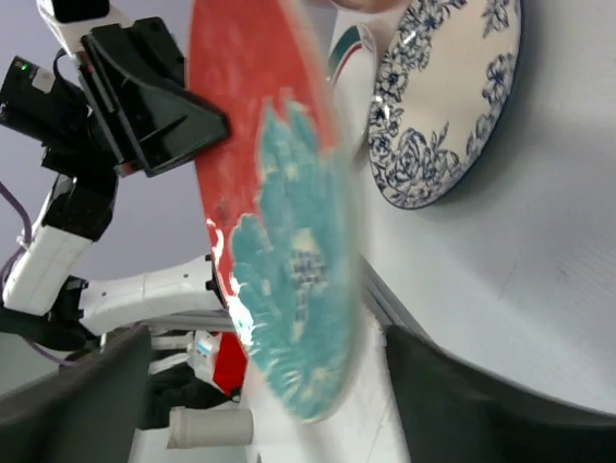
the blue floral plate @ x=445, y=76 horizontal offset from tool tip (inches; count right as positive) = +6.6
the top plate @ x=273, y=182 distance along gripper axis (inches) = 3.1
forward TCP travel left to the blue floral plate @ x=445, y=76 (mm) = 314
